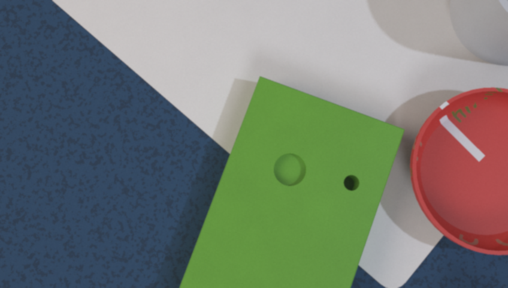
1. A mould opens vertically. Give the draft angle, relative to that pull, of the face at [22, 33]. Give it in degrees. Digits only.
90
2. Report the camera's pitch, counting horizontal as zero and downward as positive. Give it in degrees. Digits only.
83
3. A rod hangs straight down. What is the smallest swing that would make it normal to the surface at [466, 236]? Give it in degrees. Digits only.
46
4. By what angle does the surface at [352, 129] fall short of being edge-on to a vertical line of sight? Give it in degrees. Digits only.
90
